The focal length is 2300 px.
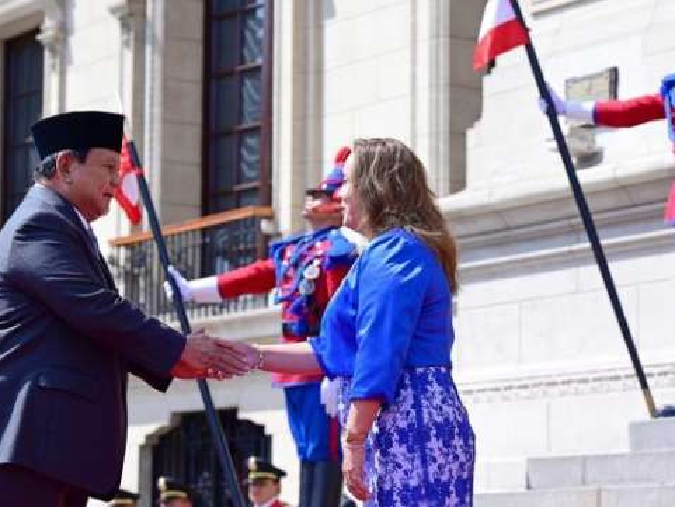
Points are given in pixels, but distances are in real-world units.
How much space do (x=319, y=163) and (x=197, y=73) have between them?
2.44 meters

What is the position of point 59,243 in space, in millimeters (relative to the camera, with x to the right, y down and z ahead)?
(-857, -30, 7091)

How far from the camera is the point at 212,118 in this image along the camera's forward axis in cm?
1932

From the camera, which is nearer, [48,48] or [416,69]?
[416,69]

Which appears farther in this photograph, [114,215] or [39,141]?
[114,215]

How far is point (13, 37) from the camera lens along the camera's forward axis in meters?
22.1

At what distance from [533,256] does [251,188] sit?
18.5ft

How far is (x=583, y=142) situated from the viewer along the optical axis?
13025mm

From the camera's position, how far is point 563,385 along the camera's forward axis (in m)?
12.7

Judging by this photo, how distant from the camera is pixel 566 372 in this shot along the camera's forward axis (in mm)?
12769

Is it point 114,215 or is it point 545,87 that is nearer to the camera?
point 545,87

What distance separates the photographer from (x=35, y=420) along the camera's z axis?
6.92 meters

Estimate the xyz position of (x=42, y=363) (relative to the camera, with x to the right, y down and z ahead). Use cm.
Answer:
(-90, 33, 699)

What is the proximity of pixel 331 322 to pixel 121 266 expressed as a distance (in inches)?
468

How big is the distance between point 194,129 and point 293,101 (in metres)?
2.11

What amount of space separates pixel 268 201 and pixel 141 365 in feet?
35.4

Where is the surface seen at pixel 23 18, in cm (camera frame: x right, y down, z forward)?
(-295, -220, 2156)

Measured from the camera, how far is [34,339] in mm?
7026

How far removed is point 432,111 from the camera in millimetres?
16025

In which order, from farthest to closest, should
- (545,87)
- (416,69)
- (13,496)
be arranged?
(416,69) > (545,87) > (13,496)

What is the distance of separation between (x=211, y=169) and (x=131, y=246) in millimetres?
967

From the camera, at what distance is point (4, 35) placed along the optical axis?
22.1 m

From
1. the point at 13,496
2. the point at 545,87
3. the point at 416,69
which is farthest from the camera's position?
the point at 416,69
